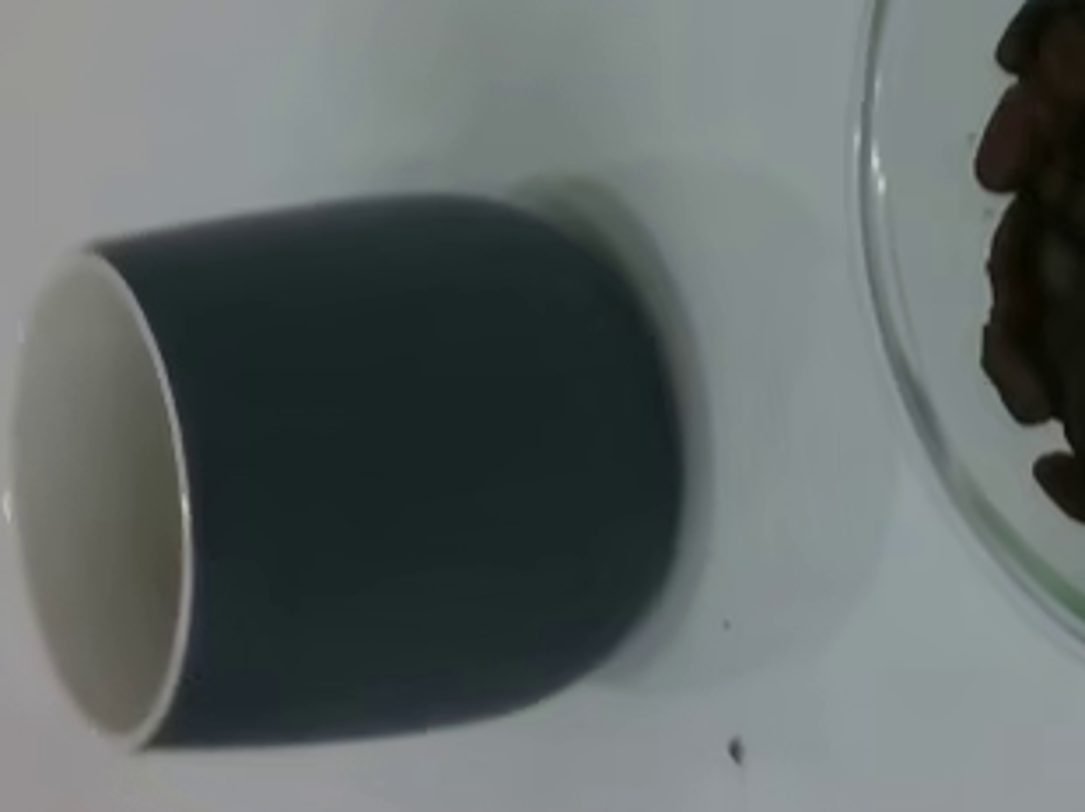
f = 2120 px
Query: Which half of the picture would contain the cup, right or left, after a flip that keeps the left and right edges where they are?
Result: Left
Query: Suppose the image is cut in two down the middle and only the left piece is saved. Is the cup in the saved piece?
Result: Yes
